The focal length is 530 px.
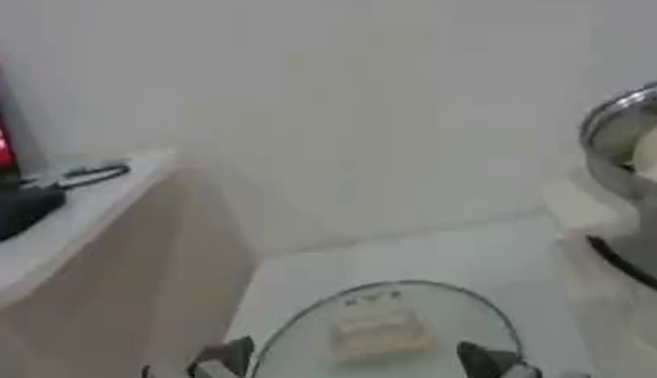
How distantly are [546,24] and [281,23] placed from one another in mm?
338

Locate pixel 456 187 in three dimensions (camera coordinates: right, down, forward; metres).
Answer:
(0.185, -0.002, 0.760)

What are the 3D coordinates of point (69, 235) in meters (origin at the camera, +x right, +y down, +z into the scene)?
(-0.259, 0.047, 0.524)

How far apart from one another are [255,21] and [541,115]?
40.2cm

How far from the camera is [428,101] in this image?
723mm

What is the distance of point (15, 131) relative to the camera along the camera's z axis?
828mm

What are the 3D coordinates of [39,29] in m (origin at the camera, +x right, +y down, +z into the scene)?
(-0.415, -0.228, 0.766)

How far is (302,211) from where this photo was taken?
0.812 metres

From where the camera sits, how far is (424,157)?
752 millimetres

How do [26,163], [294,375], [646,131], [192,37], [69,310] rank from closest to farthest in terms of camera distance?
[646,131], [294,375], [192,37], [26,163], [69,310]

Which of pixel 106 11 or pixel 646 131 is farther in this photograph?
pixel 106 11

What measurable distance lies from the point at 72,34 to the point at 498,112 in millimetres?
607

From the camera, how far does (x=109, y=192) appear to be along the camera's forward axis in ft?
2.056

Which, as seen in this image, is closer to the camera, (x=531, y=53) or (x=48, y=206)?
(x=48, y=206)

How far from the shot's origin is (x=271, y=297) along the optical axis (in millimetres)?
725

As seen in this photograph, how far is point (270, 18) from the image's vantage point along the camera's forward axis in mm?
715

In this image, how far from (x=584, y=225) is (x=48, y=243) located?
480 millimetres

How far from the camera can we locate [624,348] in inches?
15.63

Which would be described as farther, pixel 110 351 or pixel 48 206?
pixel 110 351

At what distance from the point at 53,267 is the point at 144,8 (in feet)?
1.329

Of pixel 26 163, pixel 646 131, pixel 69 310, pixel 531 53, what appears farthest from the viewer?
pixel 69 310

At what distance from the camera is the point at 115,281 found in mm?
911

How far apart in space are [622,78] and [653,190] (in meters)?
0.424
